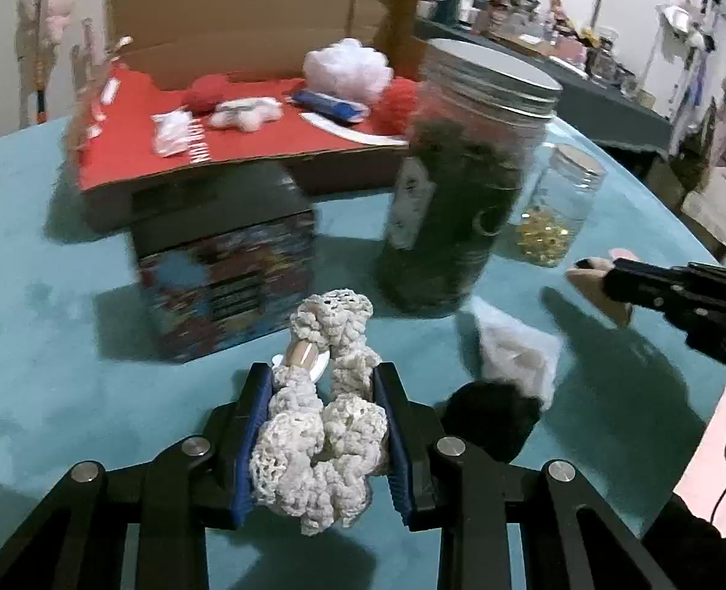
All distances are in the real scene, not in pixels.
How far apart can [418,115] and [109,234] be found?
19.1 cm

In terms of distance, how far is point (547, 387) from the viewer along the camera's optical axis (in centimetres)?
15.8

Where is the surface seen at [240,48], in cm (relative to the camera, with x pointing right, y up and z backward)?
(-13.4, 28.4, -34.8)

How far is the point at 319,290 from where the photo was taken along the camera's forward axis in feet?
0.638

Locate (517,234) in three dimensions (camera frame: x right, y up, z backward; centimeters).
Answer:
(11.5, 4.4, -26.0)

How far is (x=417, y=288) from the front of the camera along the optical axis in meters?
0.183

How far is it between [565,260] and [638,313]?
76 millimetres

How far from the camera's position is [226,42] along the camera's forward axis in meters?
0.334

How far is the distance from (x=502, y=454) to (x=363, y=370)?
70mm

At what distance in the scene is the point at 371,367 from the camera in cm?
11.8

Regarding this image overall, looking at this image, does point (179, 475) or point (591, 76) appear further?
point (591, 76)

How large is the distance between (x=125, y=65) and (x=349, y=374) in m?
0.412

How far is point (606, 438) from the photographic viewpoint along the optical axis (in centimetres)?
16.2

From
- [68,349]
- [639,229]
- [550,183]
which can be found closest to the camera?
[68,349]

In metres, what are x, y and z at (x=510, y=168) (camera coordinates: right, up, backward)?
(0.059, 0.049, -0.134)

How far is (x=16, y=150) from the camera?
242 millimetres

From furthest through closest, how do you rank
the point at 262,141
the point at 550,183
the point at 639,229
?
1. the point at 639,229
2. the point at 262,141
3. the point at 550,183

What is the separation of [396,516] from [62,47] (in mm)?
1343

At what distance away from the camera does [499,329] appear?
0.184 m

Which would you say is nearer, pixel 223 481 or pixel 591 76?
pixel 223 481

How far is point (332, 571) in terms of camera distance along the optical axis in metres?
0.108

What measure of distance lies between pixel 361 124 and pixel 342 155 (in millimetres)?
144
